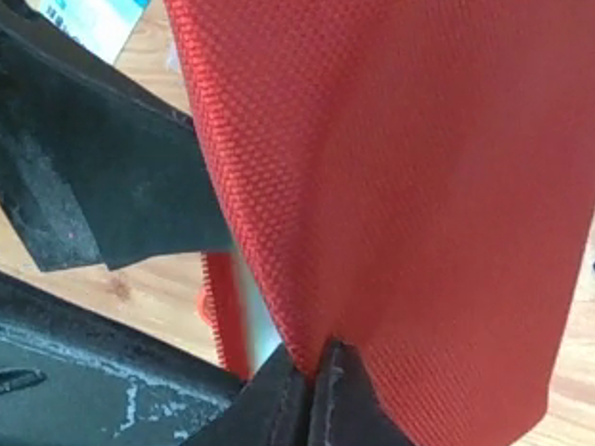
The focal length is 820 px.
Estimate the distance from the camera to pixel (64,378). Tell me briefly. -> 128 millimeters or so.
Pixel (190,142) — depth? Tell me briefly. -> Maybe 181 millimeters.
I'd like to know how much farther pixel (163,236) is than pixel (295,399) from where the camera is. Tell me briefly. -> by 85 millimeters
